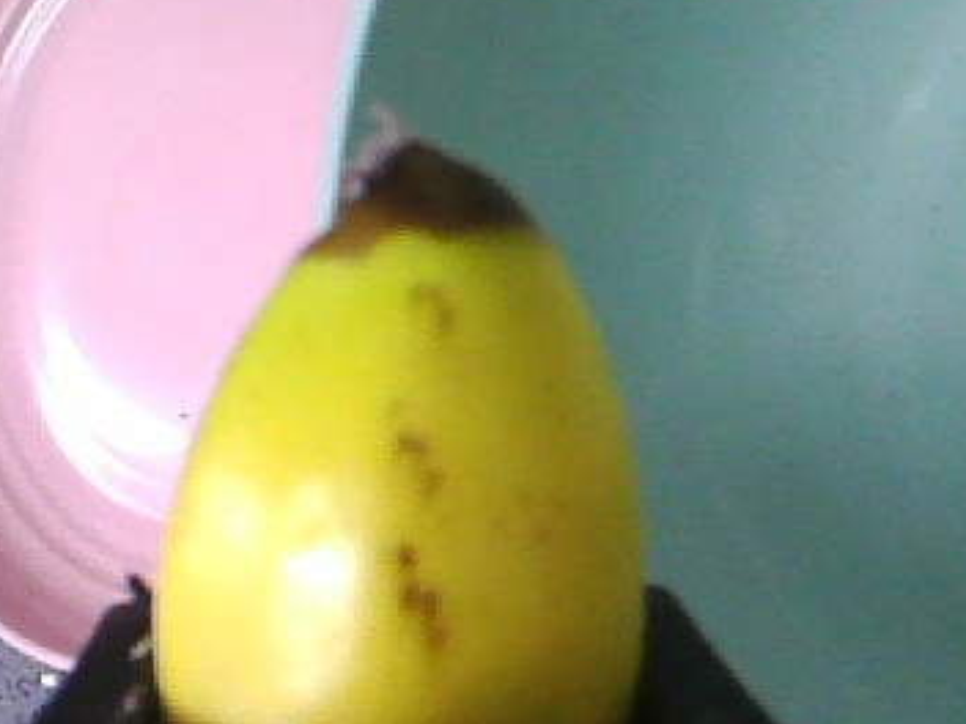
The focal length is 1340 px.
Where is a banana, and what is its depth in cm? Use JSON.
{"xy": [402, 585], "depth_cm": 8.3}
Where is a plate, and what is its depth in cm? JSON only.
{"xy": [97, 168], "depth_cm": 33.4}
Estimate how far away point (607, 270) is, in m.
0.196
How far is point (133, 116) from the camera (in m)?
0.327
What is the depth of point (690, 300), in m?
0.200
